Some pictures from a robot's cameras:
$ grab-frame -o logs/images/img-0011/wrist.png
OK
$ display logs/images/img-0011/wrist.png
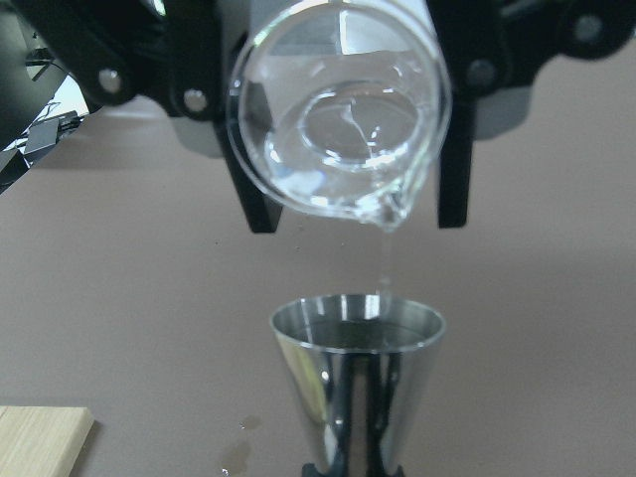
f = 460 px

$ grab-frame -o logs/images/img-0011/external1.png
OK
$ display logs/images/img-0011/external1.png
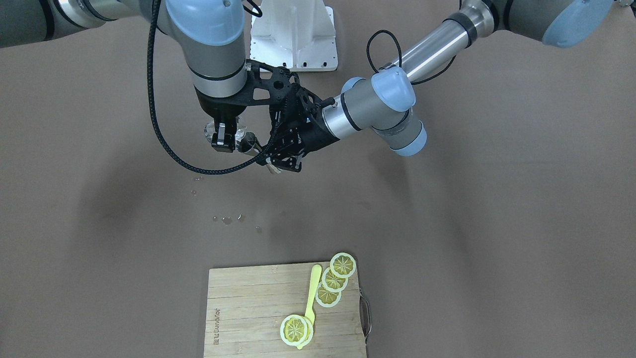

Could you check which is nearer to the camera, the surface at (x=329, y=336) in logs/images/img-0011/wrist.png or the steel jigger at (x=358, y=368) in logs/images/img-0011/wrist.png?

steel jigger at (x=358, y=368) in logs/images/img-0011/wrist.png

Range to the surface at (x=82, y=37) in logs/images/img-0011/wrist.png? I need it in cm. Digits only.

9.2

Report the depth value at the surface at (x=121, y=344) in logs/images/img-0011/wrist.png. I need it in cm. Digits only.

41.5

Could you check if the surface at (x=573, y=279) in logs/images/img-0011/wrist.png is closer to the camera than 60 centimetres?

yep

